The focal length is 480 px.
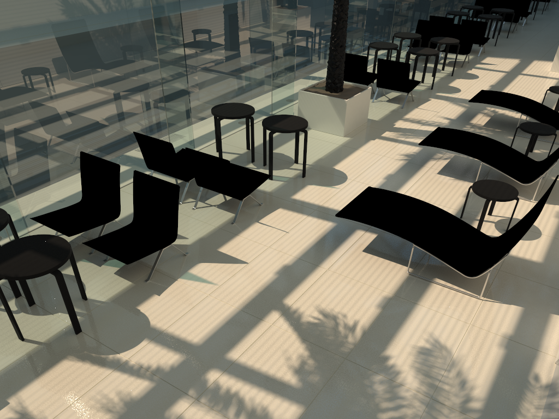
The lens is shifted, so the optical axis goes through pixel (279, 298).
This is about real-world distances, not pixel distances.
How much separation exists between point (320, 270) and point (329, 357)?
1.37 metres

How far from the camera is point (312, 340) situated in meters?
4.58

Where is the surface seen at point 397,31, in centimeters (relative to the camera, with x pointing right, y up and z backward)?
(315, 710, -1269)

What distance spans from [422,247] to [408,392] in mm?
1768

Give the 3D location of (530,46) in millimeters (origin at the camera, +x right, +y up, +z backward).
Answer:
(7788, 7792, -14745)

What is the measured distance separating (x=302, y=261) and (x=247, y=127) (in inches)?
135

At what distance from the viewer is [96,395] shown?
4.03 metres

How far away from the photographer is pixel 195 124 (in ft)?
25.6

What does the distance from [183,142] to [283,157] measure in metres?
1.65

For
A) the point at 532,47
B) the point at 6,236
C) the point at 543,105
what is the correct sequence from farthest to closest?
1. the point at 532,47
2. the point at 543,105
3. the point at 6,236

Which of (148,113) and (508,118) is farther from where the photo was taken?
(508,118)

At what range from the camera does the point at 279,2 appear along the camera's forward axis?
324 inches

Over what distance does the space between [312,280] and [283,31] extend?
18.2ft

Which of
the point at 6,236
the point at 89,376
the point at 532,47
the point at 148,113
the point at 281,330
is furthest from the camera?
the point at 532,47

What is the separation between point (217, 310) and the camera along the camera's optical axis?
490 centimetres

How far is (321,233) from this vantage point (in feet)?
20.0

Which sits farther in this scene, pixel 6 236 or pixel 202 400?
pixel 6 236

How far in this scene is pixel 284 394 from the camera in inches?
160

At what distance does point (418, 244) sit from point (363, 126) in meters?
4.77

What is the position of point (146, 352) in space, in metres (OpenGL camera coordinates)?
(-1.24, -0.51, -4.42)

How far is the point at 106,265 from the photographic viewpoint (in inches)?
216

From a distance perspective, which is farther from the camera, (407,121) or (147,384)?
(407,121)

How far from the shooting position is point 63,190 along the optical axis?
6202mm
